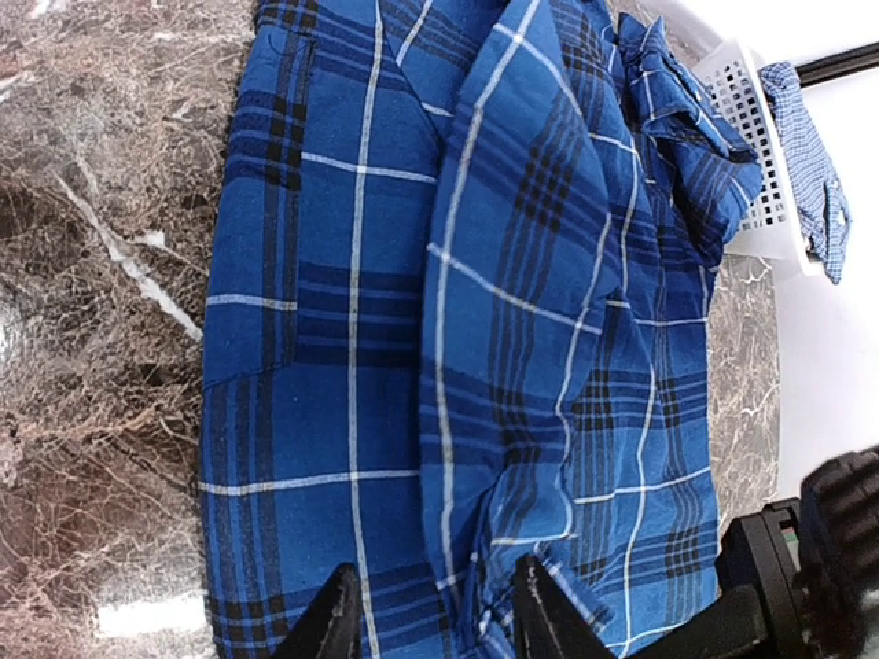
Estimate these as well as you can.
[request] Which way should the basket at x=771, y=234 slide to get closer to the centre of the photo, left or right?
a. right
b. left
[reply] b.
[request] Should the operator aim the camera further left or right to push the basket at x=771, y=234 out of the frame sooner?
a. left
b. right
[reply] a.
